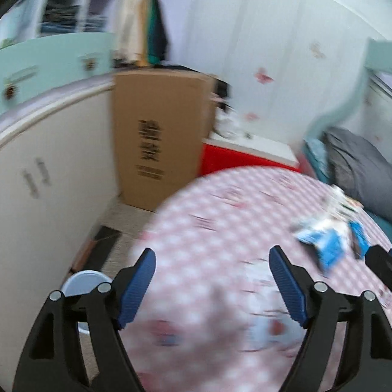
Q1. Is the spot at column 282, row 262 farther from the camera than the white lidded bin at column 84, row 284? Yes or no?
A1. No.

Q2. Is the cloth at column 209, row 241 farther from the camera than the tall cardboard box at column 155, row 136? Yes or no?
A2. No.

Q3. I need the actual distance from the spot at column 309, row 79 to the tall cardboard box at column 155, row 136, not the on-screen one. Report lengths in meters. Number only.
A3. 1.190

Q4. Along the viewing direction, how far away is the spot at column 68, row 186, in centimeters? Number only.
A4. 66.0

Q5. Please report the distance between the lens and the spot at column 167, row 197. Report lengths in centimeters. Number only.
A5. 106.5

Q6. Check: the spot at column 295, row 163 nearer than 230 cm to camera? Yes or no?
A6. Yes.

